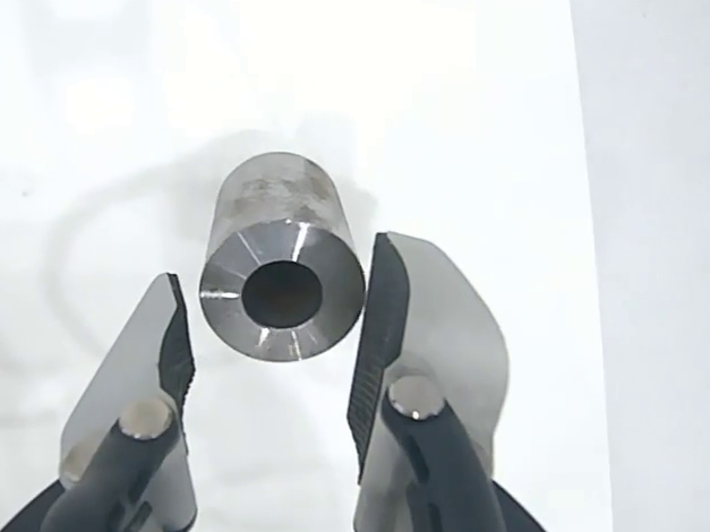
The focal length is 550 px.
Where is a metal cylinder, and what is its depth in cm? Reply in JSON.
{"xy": [284, 285], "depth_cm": 11.4}
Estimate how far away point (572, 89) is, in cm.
15.4
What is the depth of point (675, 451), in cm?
99.3
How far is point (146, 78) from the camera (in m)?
0.147
